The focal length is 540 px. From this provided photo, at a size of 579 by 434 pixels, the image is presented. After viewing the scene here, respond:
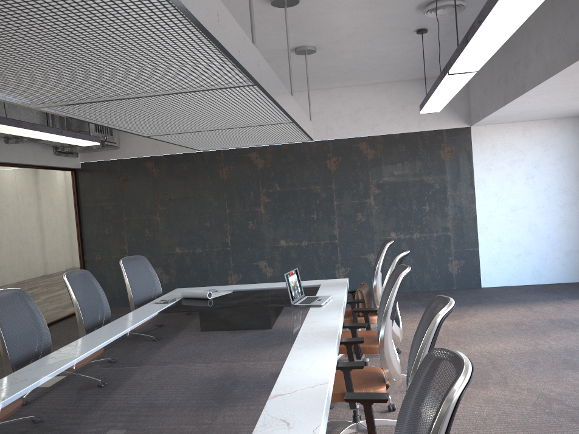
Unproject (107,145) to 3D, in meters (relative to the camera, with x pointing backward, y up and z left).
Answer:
(-8.34, 1.10, 2.80)

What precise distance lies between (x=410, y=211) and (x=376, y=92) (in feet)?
6.49

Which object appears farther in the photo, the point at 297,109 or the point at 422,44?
the point at 422,44

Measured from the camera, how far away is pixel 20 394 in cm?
281

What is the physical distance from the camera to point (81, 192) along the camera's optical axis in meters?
9.33

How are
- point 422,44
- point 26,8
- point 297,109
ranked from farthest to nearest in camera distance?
point 422,44
point 297,109
point 26,8

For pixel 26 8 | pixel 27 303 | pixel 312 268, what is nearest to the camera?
pixel 26 8

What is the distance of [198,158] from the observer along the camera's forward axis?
29.6 ft

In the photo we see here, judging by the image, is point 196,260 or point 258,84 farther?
point 196,260

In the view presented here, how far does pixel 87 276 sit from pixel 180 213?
429 cm

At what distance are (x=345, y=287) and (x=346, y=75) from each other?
374 cm

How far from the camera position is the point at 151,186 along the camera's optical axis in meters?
9.15

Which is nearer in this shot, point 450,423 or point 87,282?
point 450,423

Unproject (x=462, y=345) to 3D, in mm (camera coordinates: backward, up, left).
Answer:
(-5513, -1321, -1777)

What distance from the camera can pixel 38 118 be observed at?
6.57 m

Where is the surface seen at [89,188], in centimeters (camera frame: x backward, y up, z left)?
(-930, 50, 342)

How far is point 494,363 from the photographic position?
4.89m

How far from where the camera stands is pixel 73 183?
364 inches

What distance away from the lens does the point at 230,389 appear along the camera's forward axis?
2.61 metres

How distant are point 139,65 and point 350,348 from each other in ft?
7.52

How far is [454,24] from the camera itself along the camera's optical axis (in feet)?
18.7

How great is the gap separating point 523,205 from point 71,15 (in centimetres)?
787

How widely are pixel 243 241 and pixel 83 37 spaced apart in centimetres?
702
